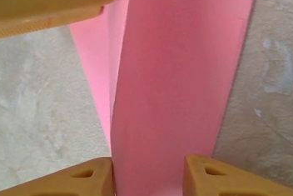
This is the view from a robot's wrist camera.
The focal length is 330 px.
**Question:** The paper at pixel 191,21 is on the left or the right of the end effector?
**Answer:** right

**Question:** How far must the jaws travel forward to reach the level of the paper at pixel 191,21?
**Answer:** Roughly 2.3 cm ahead of the tips.

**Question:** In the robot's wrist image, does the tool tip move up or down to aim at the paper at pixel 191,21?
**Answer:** Up, in the camera frame.

